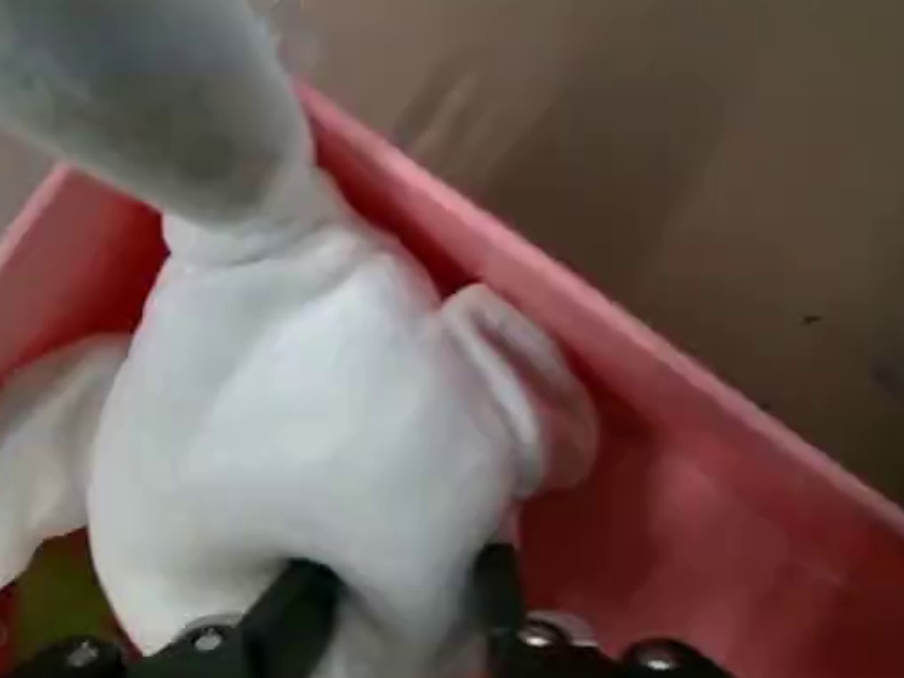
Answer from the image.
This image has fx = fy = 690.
The in-plane displacement between the gripper axis and the white doll amounts to 2.1 centimetres left and 4.1 centimetres up.
